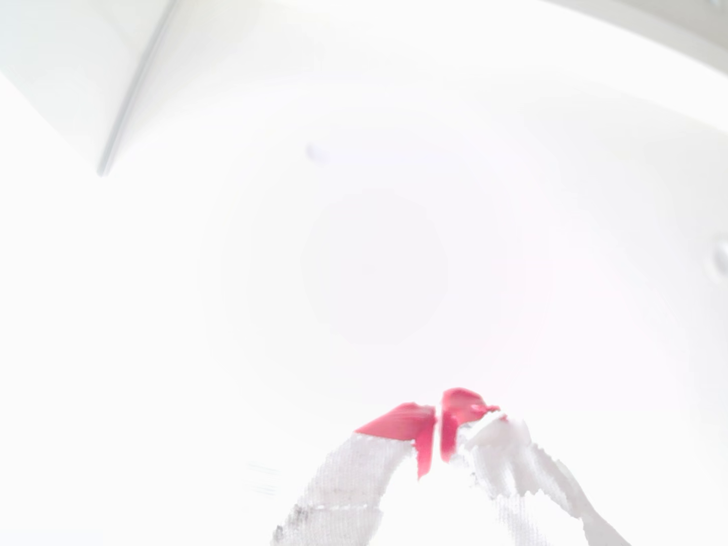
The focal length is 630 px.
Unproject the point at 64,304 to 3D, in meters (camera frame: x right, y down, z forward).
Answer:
(-0.153, 0.015, 0.283)

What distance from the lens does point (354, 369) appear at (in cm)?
28.2

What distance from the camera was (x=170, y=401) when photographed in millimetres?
280

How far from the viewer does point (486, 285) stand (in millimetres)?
287

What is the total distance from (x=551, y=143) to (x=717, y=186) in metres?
0.104

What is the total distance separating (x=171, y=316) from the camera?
0.935 ft

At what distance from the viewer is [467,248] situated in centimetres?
28.9

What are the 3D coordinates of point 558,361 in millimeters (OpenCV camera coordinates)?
(91, 42, 282)

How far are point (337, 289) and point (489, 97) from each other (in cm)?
12.4

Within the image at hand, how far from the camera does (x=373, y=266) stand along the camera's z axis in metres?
0.288

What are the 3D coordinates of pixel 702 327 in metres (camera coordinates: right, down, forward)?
(0.177, 0.028, 0.284)

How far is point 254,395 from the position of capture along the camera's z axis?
28.1 cm

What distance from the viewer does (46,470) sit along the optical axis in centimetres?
27.7

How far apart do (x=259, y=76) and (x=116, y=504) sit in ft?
0.759

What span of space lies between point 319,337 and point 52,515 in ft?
0.603

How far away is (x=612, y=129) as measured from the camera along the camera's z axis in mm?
300

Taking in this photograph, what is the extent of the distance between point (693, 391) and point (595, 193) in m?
0.116

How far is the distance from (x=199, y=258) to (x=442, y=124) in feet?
0.440
